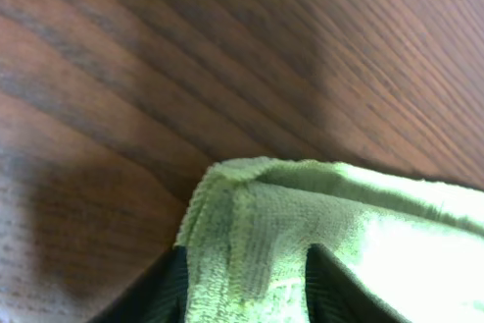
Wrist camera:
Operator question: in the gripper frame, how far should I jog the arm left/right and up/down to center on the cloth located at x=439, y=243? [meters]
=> Go 0.108 m to the right and 0.050 m down.
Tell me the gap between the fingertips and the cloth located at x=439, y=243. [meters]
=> The cloth located at x=439, y=243 is 0.133 m away.
